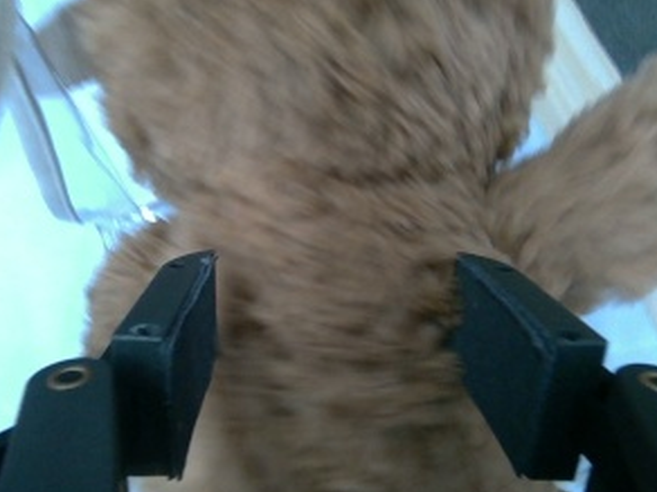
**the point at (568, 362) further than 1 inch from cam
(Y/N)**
Y

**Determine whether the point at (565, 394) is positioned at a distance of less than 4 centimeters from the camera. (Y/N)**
N

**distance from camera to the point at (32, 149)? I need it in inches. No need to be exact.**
roughly 12 inches

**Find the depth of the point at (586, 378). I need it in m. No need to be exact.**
roughly 0.07 meters

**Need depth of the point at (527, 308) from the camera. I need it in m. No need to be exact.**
roughly 0.08 meters

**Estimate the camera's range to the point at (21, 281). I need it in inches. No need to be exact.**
roughly 11 inches

